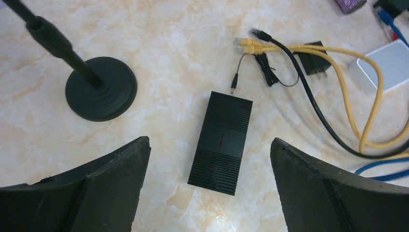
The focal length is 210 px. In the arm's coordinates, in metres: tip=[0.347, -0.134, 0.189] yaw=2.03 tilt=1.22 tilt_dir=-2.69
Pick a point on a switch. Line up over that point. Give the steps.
Switch: pixel (223, 142)
Where the gripper would land: (205, 166)
Offset right in the image ≈ 0.024 m
Offset up in the image ≈ 0.034 m
Image right, in the arm's axes = (cos(yaw), sin(yaw)) = (cos(2.03), sin(2.03)) = (-0.443, 0.896)
Image up, in the arm's axes = (-sin(yaw), cos(yaw)) = (-0.896, -0.443)
Move = offset right * image right + offset up * image up = 0.024 * (-0.443, 0.896) + 0.034 * (-0.896, -0.443) = (-0.041, 0.006) m
New position = tip + move = (0.347, -0.134) + (-0.041, 0.006) = (0.306, -0.128) m
Distance to move = sqrt((-0.041)^2 + 0.006^2) = 0.041 m
Lined up before the move (within 0.02 m)? 0.041 >= 0.02, so no
